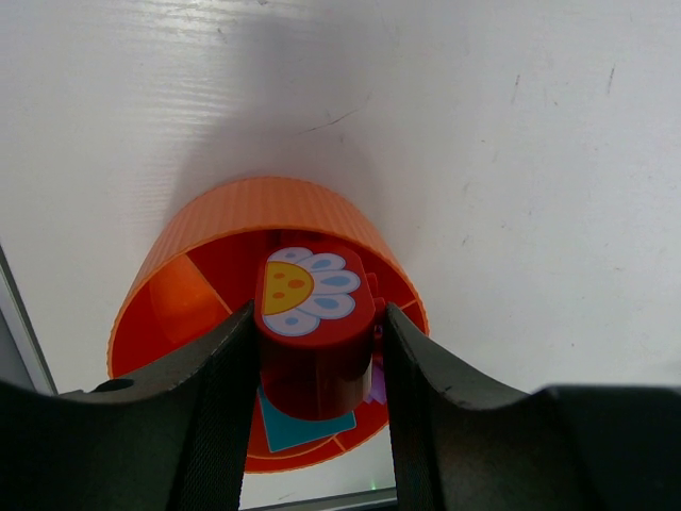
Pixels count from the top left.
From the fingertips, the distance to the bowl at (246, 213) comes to 6 centimetres.
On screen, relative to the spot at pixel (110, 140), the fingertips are lower.
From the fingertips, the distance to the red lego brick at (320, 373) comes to 3 centimetres.
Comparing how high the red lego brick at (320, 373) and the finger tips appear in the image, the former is lower.
